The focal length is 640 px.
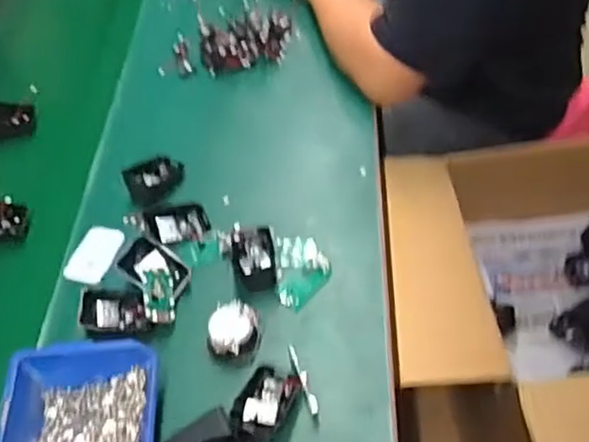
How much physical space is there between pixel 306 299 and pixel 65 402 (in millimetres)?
246

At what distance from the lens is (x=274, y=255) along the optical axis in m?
0.681

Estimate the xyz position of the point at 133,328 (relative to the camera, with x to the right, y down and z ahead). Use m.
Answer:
(-0.160, 0.107, 0.644)

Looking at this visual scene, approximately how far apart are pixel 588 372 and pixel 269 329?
18.43 inches

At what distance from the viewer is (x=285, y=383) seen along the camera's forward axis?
0.584m

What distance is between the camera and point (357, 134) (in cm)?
79.2

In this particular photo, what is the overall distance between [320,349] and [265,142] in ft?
0.995

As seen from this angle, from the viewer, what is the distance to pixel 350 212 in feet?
2.330

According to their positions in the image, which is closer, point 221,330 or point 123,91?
point 221,330

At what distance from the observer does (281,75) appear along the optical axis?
884 mm

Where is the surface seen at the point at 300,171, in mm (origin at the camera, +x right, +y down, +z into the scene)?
(7, -60, 771)

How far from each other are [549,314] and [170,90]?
0.635m

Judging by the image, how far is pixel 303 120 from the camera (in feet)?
2.716

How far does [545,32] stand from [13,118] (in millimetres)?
728

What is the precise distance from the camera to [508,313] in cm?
92.9

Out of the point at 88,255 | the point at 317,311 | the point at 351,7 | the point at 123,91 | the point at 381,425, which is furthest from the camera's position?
the point at 123,91

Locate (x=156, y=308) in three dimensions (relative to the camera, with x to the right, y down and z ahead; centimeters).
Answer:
(-13.6, 8.7, 64.1)

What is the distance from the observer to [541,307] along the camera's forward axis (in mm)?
947

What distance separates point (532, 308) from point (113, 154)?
637mm

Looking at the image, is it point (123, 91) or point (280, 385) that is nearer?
point (280, 385)

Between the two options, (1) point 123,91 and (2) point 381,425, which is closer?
(2) point 381,425

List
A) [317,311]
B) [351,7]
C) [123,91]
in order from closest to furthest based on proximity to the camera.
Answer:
1. [317,311]
2. [351,7]
3. [123,91]

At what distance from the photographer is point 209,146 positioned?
81.4 cm
